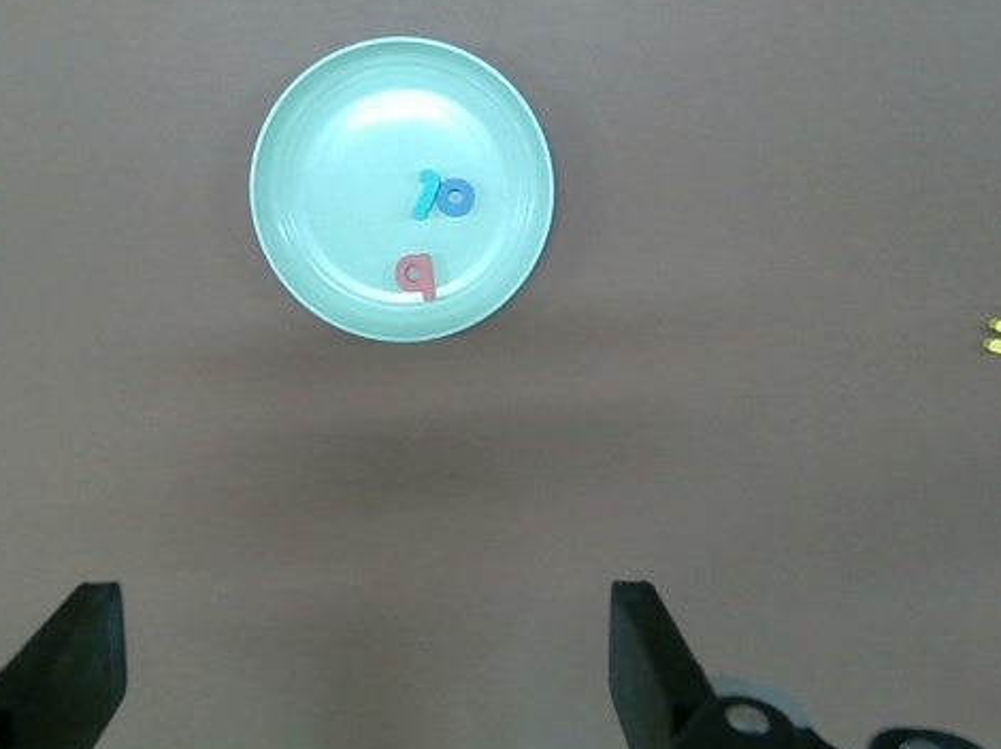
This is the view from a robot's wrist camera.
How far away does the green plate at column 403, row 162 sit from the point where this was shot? 55.2 cm
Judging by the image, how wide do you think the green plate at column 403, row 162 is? 19.8 cm
